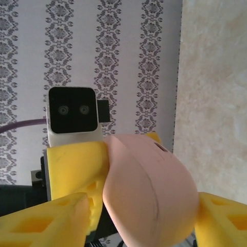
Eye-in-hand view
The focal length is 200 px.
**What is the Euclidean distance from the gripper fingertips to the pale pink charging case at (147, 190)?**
Around 18 millimeters

